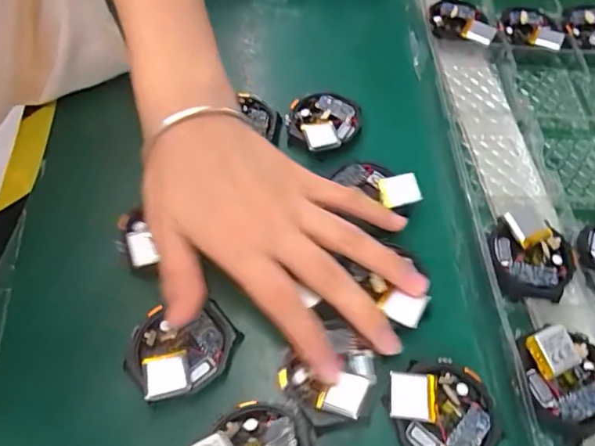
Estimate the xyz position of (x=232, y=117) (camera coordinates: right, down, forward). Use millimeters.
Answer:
(-36, -58, 269)

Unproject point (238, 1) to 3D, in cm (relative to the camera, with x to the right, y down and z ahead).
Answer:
(-5.4, -20.3, 44.4)

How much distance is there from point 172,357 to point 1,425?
110 millimetres

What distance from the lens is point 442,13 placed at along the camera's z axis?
384mm

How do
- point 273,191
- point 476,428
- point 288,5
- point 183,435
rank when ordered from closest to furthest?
point 476,428 < point 273,191 < point 183,435 < point 288,5

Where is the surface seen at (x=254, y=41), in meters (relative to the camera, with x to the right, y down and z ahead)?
(-0.040, -0.173, 0.462)

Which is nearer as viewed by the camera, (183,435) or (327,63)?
(183,435)

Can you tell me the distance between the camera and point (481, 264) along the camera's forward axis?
0.273 meters

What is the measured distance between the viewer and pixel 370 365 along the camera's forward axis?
9.67 inches

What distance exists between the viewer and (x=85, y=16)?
0.309m

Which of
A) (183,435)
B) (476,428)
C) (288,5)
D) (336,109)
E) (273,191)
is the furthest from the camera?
(288,5)

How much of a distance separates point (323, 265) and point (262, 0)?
1.002ft

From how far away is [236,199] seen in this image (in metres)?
0.253

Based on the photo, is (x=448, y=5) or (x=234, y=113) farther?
(x=448, y=5)

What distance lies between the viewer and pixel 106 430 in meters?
0.285

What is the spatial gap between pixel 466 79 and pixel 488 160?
81 mm

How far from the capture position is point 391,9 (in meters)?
0.417

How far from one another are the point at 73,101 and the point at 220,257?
191 mm

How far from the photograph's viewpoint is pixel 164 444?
287 millimetres

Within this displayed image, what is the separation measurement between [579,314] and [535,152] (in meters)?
0.121

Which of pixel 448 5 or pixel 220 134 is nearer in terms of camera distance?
pixel 220 134

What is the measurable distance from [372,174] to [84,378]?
0.215 m

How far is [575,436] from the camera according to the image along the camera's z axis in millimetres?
217
